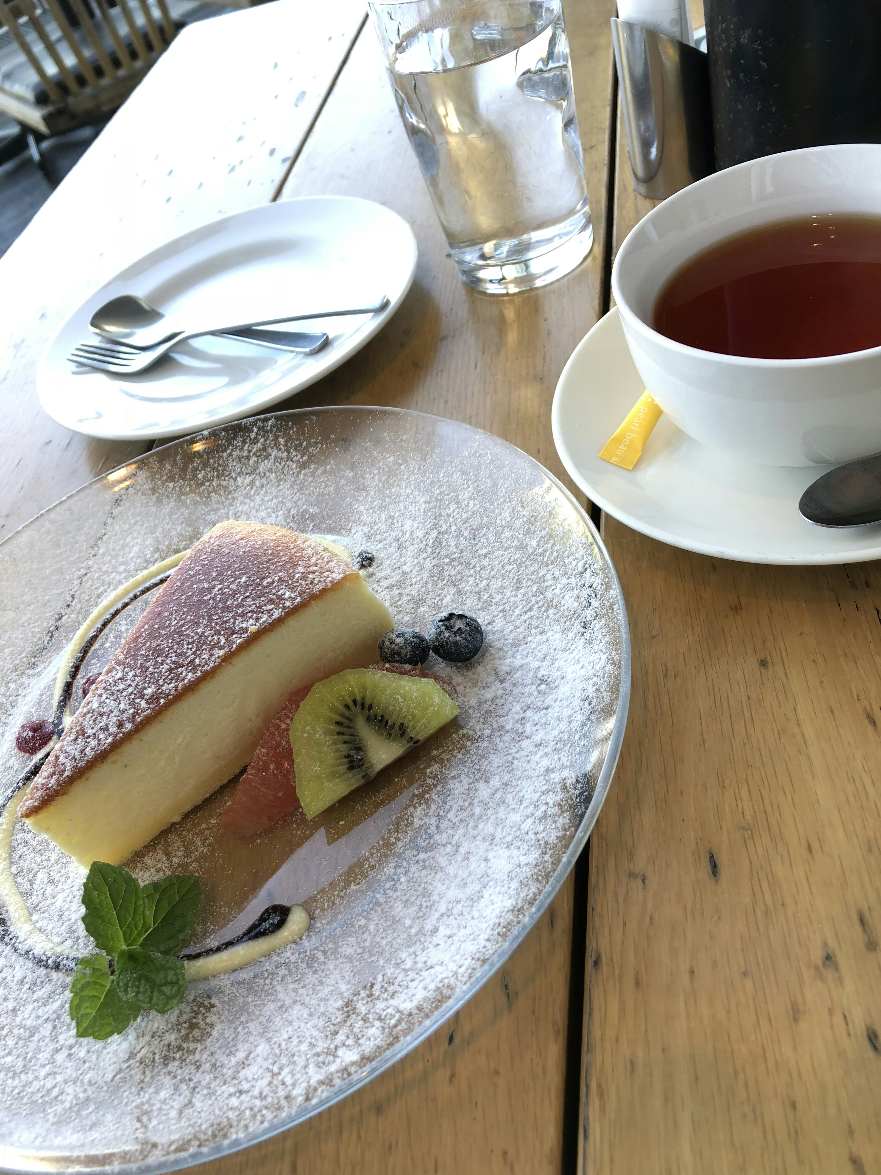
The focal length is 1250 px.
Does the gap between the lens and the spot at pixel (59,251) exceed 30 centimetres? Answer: Yep
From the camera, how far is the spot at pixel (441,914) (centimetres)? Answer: 30.4 centimetres
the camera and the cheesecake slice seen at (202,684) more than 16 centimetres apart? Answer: Yep
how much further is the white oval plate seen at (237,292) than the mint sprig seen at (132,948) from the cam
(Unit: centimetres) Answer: 20.7 centimetres
